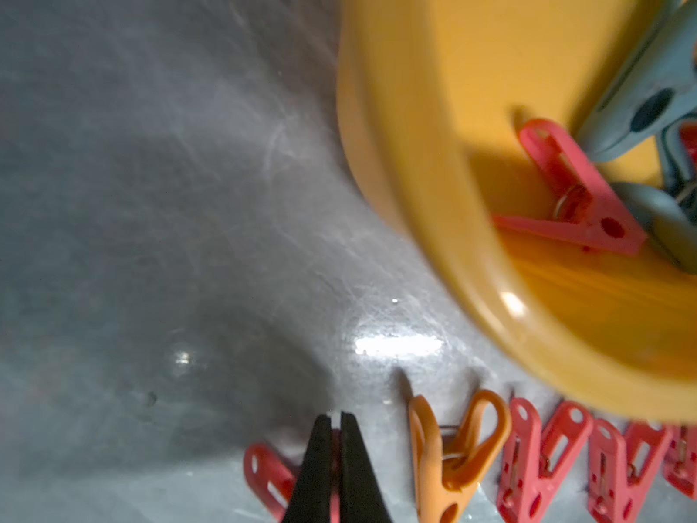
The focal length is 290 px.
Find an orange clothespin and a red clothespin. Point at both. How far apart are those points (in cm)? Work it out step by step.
Orange clothespin: pixel (451, 469), depth ≈ 10.9 cm
Red clothespin: pixel (529, 482), depth ≈ 11.4 cm
Offset across the image ≈ 3.4 cm
Depth offset = 11.4 - 10.9 = 0.5 cm
Straight-line distance = √(offset across the image² + depth offset²) = √(3.4² + 0.5²) = 3.4 cm
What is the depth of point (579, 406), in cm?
12.1
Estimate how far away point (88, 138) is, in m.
0.075
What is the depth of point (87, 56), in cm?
7.2
